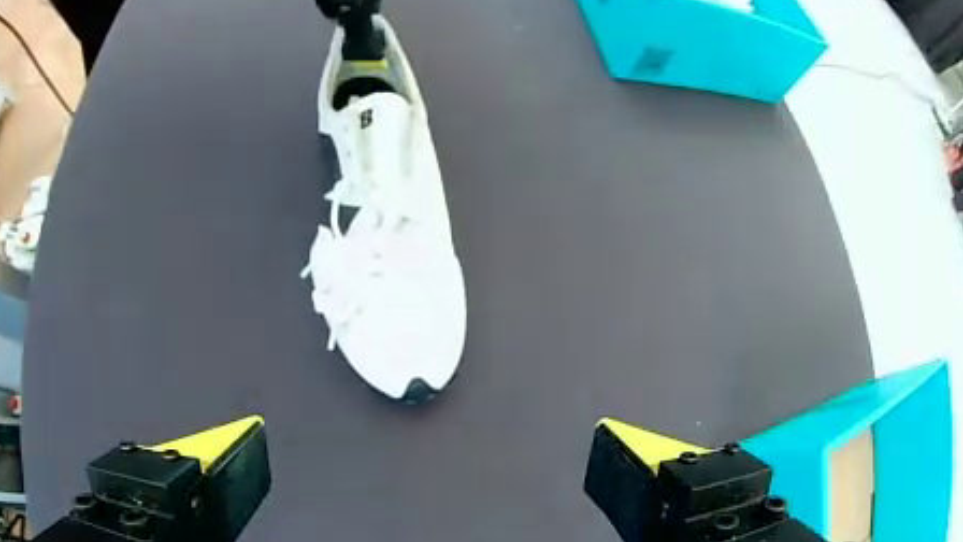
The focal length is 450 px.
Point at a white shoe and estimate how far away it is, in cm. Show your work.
Pixel: (385, 272)
Endpoints: (321, 226), (443, 199)
Apparent size = sqrt((443 - 321)^2 + (226 - 199)^2) = 125 px
Actual size: about 8.7 cm
Distance = focal length * actual size / apparent size = 450 * 8.7 / 125 = 31.3 cm
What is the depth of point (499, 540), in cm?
29.7
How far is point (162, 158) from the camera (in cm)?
38.9
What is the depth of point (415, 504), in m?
0.304
